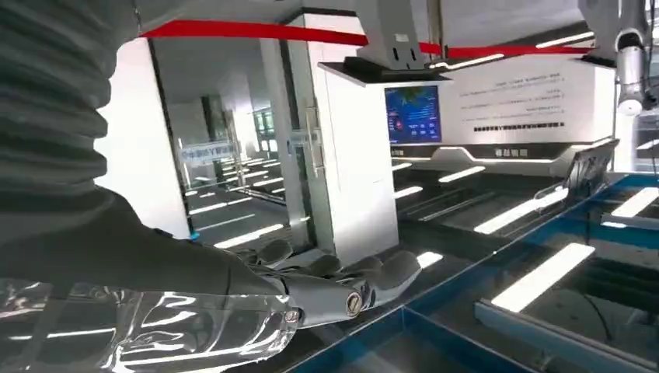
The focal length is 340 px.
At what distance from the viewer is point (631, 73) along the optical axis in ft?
4.61
